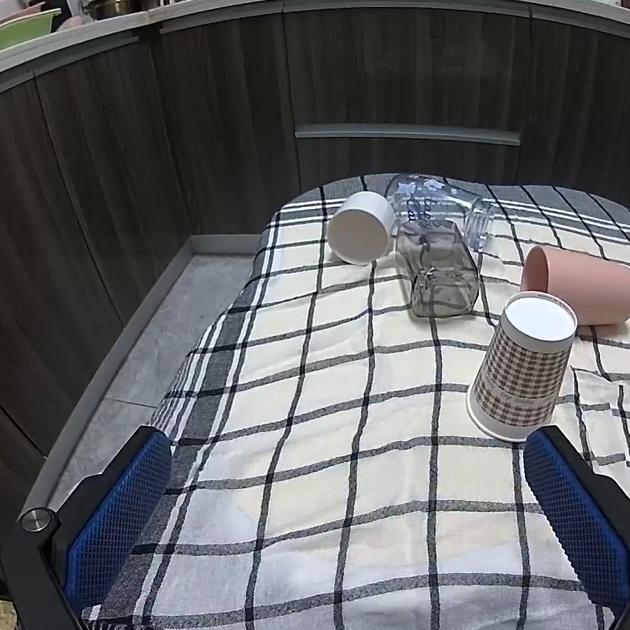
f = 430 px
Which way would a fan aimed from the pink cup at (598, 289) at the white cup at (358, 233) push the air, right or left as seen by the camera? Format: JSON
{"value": "left"}
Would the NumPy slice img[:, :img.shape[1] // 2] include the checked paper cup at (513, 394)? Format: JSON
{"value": "no"}
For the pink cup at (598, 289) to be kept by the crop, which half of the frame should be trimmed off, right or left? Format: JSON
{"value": "left"}
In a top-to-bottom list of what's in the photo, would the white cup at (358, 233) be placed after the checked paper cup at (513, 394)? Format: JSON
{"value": "no"}
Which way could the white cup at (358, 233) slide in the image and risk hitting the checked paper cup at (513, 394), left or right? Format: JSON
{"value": "right"}
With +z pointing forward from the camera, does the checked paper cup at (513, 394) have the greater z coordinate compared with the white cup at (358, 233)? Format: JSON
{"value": "no"}
